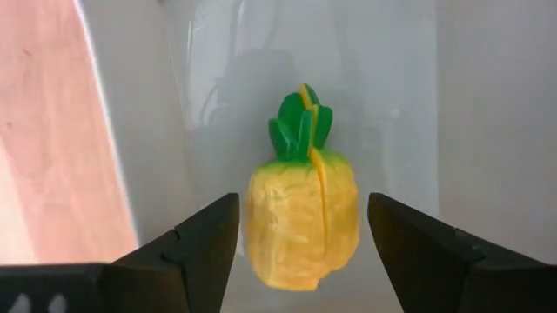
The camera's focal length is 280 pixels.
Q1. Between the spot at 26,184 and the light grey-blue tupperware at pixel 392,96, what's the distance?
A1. 0.179 metres

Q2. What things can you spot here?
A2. A toy pineapple, a pale container, black gripper fingers and a wood-like surface.

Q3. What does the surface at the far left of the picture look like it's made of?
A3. It looks like it's made of wood, or something with a wood-like finish.

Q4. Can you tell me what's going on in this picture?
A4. A gripper with two black fingers is reaching over a pale grey-white container that holds a yellow toy pineapple with green leaves. The container sits on a reddish-brown surface that looks like wood, and the image is a little blurry.

